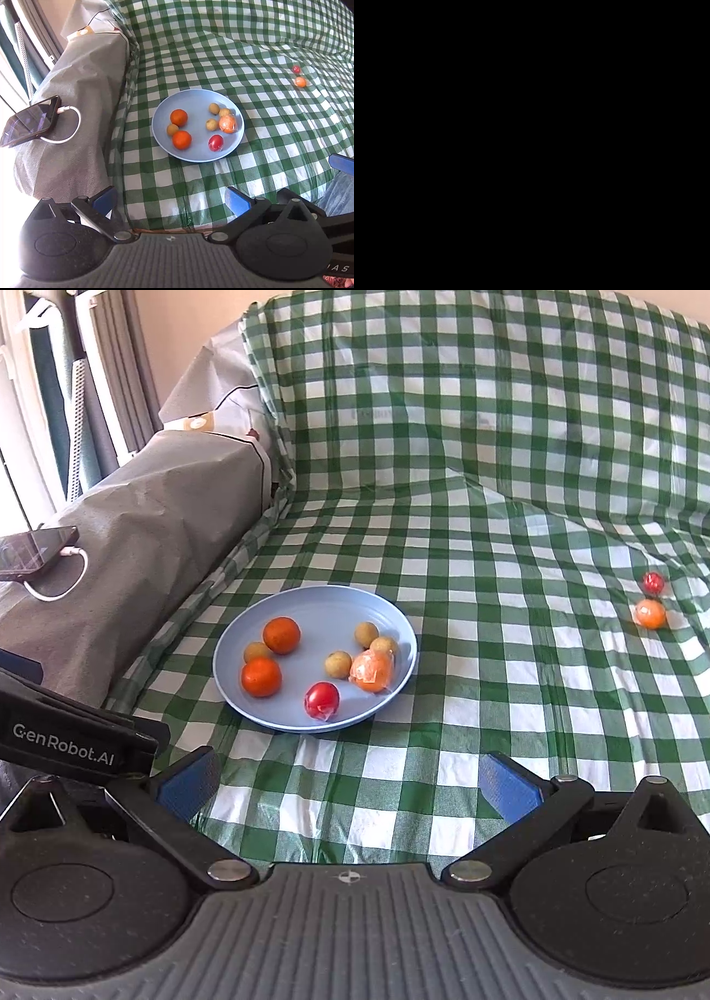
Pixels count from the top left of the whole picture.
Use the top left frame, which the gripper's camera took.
Measured across, the wrapped red fruit at (215, 142) comes to 0.030 metres.
The z-distance from the camera to the small red fruit at (296, 69) is 0.413 metres.
Relative to the camera, the wrapped red fruit at (215, 142) sits at a depth of 0.307 metres.
